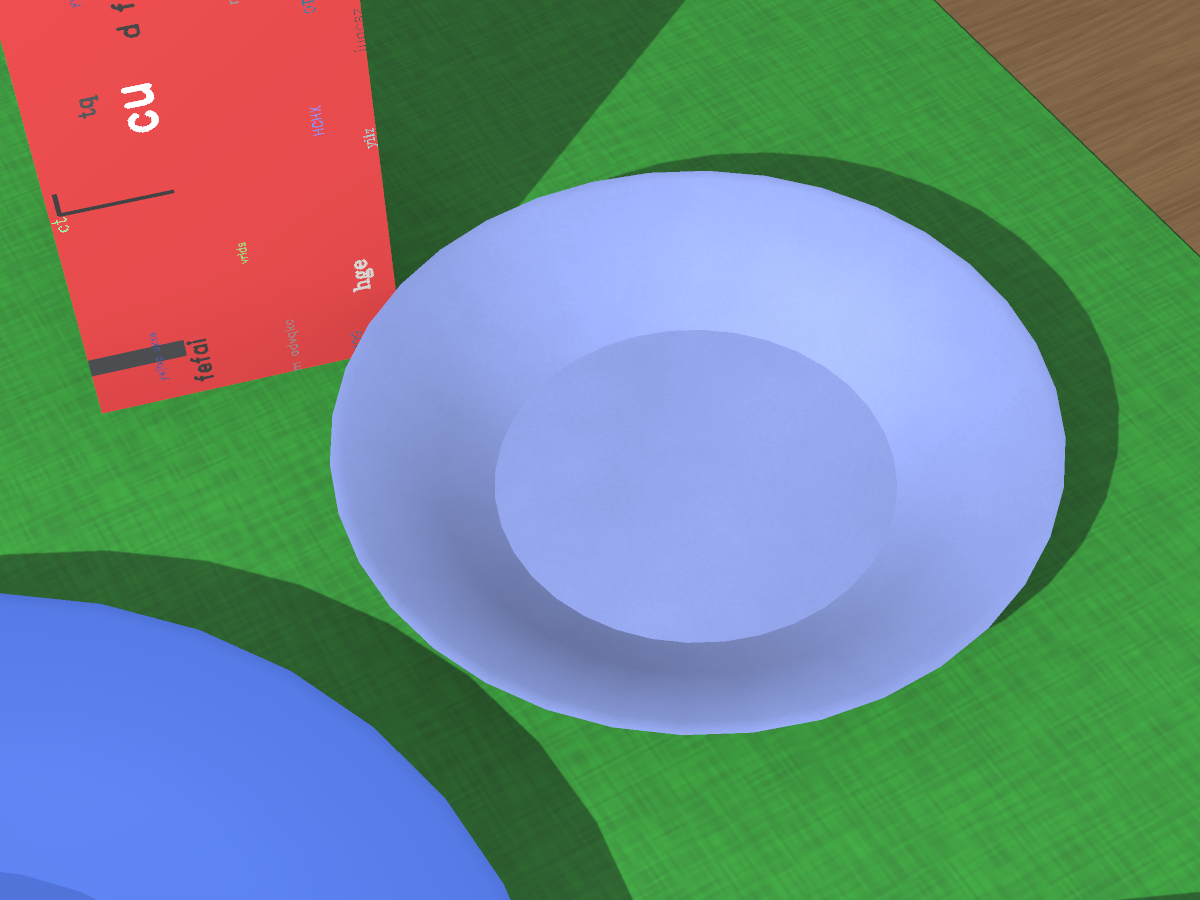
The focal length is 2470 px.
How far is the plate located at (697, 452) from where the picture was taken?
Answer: Close to 56.0 cm.
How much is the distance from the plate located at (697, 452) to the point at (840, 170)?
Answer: They're about 10.3 cm apart.
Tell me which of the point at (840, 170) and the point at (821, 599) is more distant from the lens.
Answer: The point at (840, 170) is the farther one.
